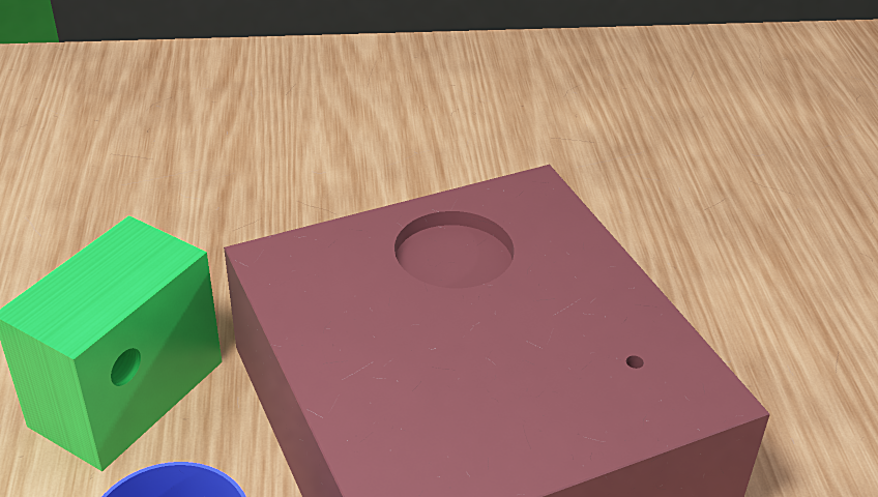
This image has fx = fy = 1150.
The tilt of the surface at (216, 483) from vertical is 0 deg.
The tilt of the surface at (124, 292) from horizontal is 0 deg.
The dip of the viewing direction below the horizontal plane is 40 deg.
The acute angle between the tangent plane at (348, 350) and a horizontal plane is 0 deg.
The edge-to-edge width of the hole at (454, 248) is 5 centimeters.
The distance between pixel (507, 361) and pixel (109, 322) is 15 centimeters.
